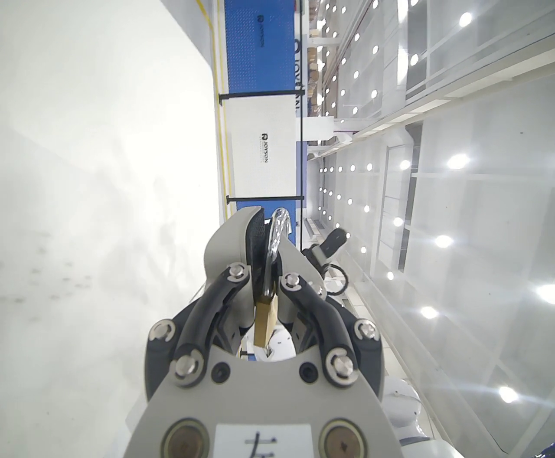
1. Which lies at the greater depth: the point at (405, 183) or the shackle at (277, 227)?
The point at (405, 183)
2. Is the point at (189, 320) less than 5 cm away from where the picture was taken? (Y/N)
N
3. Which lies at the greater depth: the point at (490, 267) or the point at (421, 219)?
The point at (421, 219)
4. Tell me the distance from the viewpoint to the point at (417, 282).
461 cm
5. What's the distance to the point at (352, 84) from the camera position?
577 cm
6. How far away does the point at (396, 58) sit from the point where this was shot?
413 cm
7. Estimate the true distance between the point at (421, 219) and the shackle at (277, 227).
549 cm
